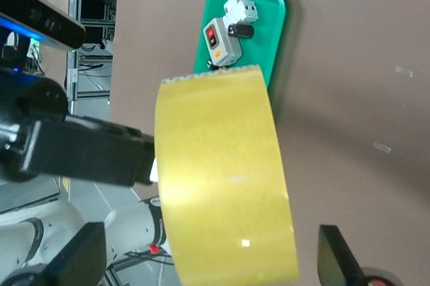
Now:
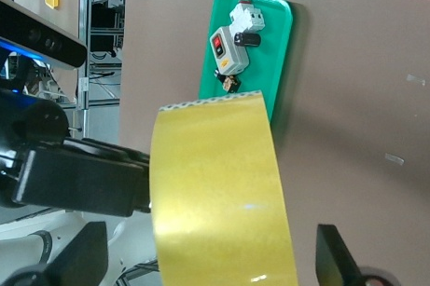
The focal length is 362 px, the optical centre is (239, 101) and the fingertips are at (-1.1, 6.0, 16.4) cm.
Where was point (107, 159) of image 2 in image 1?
[109, 133]
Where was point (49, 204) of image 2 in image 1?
[54, 173]
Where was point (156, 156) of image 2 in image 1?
[160, 123]
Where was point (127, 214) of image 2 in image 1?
[129, 184]
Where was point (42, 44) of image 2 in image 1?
[42, 24]
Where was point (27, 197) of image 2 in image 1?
[33, 166]
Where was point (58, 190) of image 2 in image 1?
[63, 161]
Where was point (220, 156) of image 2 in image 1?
[221, 121]
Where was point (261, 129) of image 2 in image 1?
[260, 97]
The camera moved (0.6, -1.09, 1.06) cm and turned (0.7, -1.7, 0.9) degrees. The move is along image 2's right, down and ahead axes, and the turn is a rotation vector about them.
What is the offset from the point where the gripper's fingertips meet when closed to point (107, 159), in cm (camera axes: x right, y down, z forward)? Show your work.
Same point in image 1: (109, 133)
Lens distortion: small
Corrected for the turn = (109, 133) rotated by (-0.7, 1.7, -0.9) degrees = (121, 139)
Disparity in y = 139 - 159 = -20 px
Pixels from centre = 139 - 101 = 38 px
Depth = (focal length × move down - pixels from centre × move ahead) / disparity = (362 × (-1.09) - 38 × 1.06) / (-20) = (-394.58 - 40.28) / (-20) = -434.86 / (-20) = 21.7 cm
Right of the camera = (x - centre x) × depth / focal length = (107 - 239) × 21.7 / 362 = -7.9 cm
Down from the camera = (y - centre y) × depth / focal length = (159 - 101) × 21.7 / 362 = 3.5 cm
From the fingertips = (right, down, depth) - fingertips = (-7.9, 3.5, 21.7) - (-1.1, 6.0, 16.4) = (-6.8, -2.5, 5.3) cm
Between the fingers? no
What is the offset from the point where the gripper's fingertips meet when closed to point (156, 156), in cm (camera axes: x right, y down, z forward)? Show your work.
Same point in image 1: (160, 123)
Lens distortion: small
Corrected for the turn = (160, 123) rotated by (-0.7, 1.7, -0.9) degrees = (172, 128)
Disparity in y = 128 - 156 = -28 px
Pixels from centre = 128 - 101 = 27 px
Depth = (focal length × move down - pixels from centre × move ahead) / disparity = (362 × (-1.09) - 27 × 1.06) / (-28) = (-394.58 - 28.62) / (-28) = -423.2 / (-28) = 15.1 cm
Right of the camera = (x - centre x) × depth / focal length = (156 - 239) × 15.1 / 362 = -3.5 cm
Down from the camera = (y - centre y) × depth / focal length = (156 - 101) × 15.1 / 362 = 2.3 cm
From the fingertips = (right, down, depth) - fingertips = (-3.5, 2.3, 15.1) - (-1.1, 6.0, 16.4) = (-2.4, -3.7, -1.3) cm
Between the fingers? no
